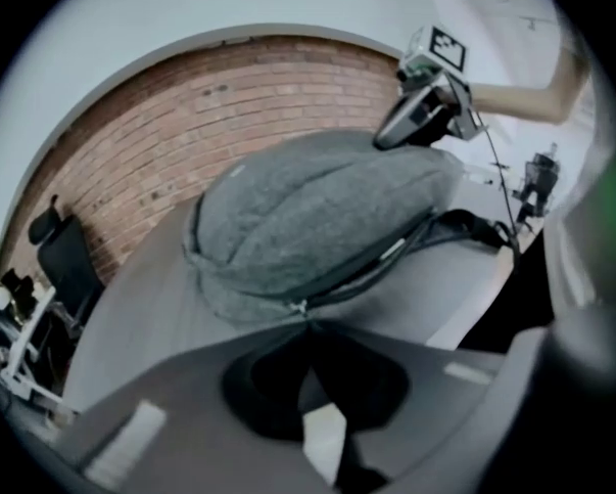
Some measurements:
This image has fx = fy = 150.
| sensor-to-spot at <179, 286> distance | 179 mm |
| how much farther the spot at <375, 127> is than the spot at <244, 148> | 143 mm |
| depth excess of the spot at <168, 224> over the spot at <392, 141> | 232 mm |
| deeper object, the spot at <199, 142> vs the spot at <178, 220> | the spot at <199, 142> |
